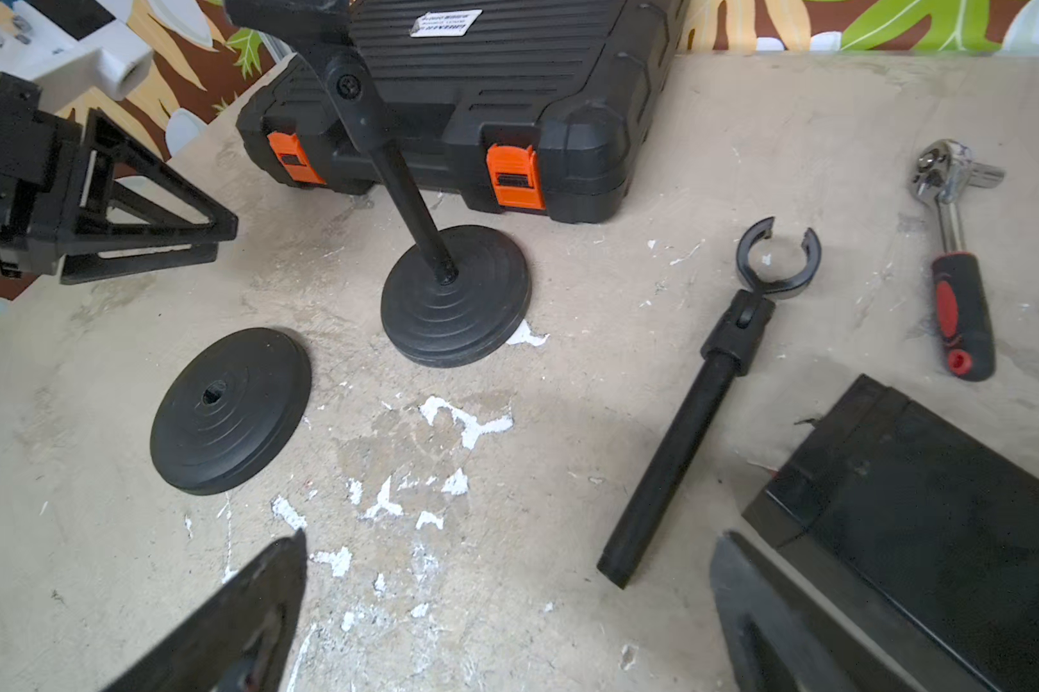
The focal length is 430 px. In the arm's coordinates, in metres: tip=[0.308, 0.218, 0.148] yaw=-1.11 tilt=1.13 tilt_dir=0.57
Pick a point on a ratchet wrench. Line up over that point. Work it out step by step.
Ratchet wrench: at (955, 278)
Going straight down, the gripper lands at: (573, 620)
Error right in the image ~ 0.214 m
Error up in the image ~ 0.135 m
Image right, in the arm's axes = (cos(yaw), sin(yaw)) = (cos(-1.11), sin(-1.11)) = (0.445, -0.896)
Image up, in the arm's axes = (-sin(yaw), cos(yaw)) = (0.896, 0.445)
Move = error right * image right + error up * image up = 0.214 * (0.445, -0.896) + 0.135 * (0.896, 0.445) = (0.216, -0.132) m
Goal = tip + move = (0.308, 0.218) + (0.216, -0.132) = (0.524, 0.086) m
Length of the move = sqrt(0.216**2 + (-0.132)**2) = 0.253 m
Lined up before moving (within 0.02 m)? 0.253 >= 0.02, so no
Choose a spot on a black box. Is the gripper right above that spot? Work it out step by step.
Black box: at (955, 531)
Going straight down, the gripper lands at: (573, 620)
Error right in the image ~ 0.139 m
Error up in the image ~ 0.018 m
Image right, in the arm's axes = (cos(yaw), sin(yaw)) = (cos(-1.11), sin(-1.11)) = (0.445, -0.896)
Image up, in the arm's axes = (-sin(yaw), cos(yaw)) = (0.896, 0.445)
Move = error right * image right + error up * image up = 0.139 * (0.445, -0.896) + 0.018 * (0.896, 0.445) = (0.078, -0.117) m
Goal = tip + move = (0.308, 0.218) + (0.078, -0.117) = (0.386, 0.101) m
Length of the move = sqrt(0.078**2 + (-0.117)**2) = 0.141 m
Lined up (within 0.02 m)? 0.141 >= 0.02, so no
